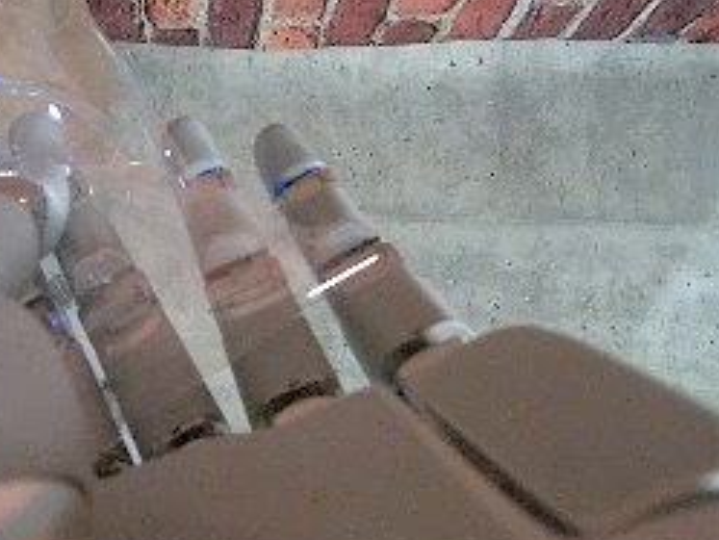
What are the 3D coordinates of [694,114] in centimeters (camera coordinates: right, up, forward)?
(36.9, 17.0, 96.5)

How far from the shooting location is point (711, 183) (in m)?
0.951

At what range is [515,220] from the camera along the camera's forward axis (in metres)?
0.895

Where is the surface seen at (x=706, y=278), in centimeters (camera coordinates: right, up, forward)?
(36.7, -1.1, 92.5)

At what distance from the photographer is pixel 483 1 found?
78.2cm

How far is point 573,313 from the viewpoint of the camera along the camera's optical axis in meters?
0.885

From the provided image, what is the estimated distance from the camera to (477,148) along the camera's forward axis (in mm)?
906

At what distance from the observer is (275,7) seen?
28.83 inches

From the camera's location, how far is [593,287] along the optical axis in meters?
0.897

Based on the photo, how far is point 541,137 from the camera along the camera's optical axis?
0.924 m

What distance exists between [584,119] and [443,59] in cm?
17.9

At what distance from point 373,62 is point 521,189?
0.760ft

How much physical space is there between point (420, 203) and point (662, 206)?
272mm

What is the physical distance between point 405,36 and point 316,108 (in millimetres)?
130

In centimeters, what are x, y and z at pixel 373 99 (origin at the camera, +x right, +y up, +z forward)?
(0.8, 20.1, 89.3)

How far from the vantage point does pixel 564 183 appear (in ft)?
3.010
